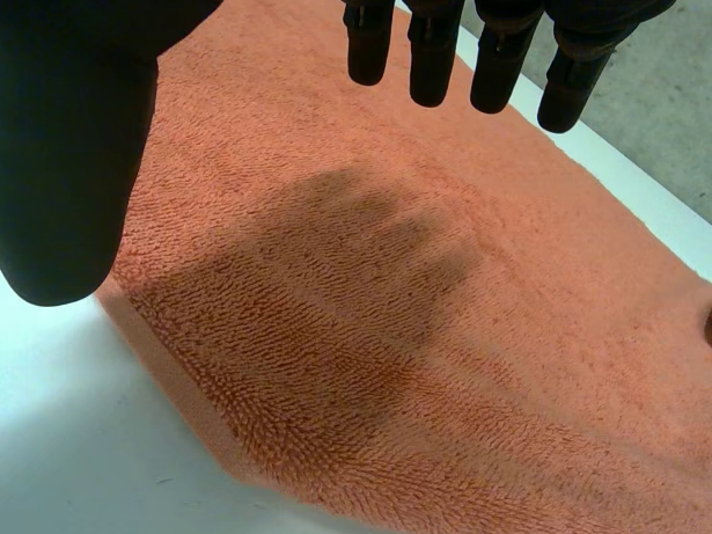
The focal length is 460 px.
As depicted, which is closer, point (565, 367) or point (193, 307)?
point (193, 307)

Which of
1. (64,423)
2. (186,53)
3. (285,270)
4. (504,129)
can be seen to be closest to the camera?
(64,423)

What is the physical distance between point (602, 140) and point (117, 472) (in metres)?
0.598

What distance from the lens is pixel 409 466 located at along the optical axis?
14.1 centimetres

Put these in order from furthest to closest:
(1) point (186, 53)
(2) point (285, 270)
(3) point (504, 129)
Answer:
(3) point (504, 129) > (1) point (186, 53) > (2) point (285, 270)

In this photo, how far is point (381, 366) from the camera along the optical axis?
164mm

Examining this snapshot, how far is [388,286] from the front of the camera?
0.195 meters

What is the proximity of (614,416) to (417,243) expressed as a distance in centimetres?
11.8

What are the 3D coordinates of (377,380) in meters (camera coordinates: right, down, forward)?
(0.008, 0.040, 0.160)

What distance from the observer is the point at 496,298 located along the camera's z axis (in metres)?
0.221

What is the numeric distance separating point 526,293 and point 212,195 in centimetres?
16.0

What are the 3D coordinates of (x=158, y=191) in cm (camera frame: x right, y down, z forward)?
(-7.6, -2.9, 17.4)

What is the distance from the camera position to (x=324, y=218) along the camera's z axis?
0.676ft

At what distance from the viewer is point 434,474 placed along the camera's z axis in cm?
14.3

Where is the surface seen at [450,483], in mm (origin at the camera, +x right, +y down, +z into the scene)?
(30, 68, 144)

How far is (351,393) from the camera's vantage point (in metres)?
0.151

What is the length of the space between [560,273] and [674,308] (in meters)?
0.102

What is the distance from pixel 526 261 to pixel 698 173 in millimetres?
404

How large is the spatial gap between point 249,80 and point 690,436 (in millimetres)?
294

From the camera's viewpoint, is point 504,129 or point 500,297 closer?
point 500,297

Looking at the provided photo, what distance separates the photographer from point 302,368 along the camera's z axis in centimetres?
15.0

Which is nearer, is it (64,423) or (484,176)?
(64,423)

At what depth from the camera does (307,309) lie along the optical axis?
16.7 centimetres
